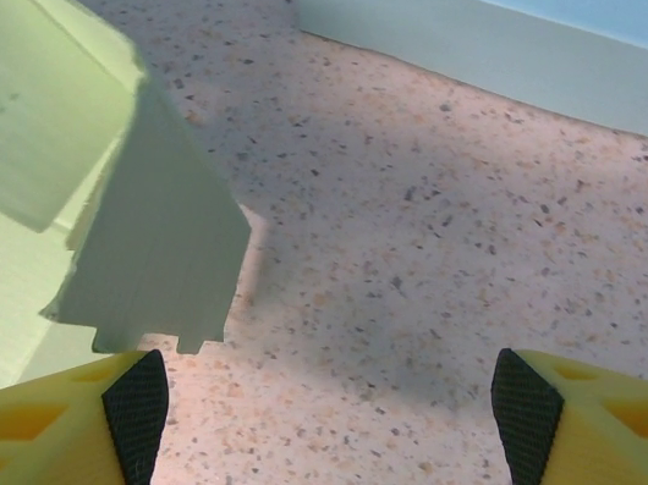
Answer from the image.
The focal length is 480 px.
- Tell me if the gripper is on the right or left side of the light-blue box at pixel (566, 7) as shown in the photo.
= left
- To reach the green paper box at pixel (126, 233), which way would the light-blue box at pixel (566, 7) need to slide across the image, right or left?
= left
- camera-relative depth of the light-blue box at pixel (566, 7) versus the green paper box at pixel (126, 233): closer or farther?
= farther
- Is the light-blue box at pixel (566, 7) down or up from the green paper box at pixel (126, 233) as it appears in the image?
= up
